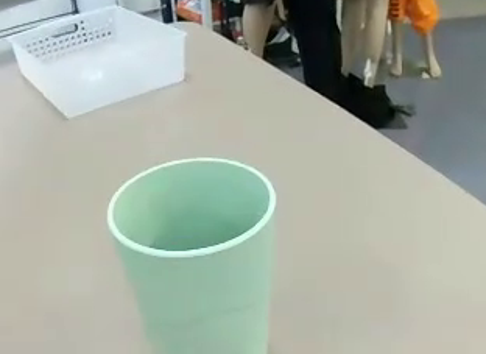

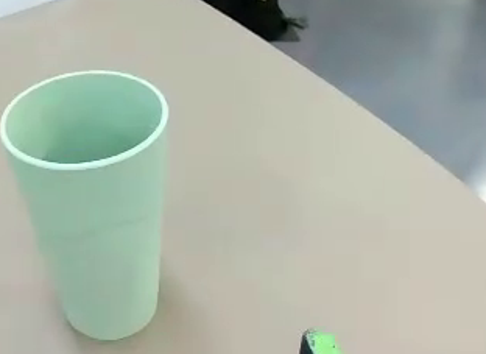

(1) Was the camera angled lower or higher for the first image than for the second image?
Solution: higher
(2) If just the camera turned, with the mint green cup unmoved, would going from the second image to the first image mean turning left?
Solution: yes
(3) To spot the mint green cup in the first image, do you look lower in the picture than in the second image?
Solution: yes
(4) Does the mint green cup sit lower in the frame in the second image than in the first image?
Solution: no
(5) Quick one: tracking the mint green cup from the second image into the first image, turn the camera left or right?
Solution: right
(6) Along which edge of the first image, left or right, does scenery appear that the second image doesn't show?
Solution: left
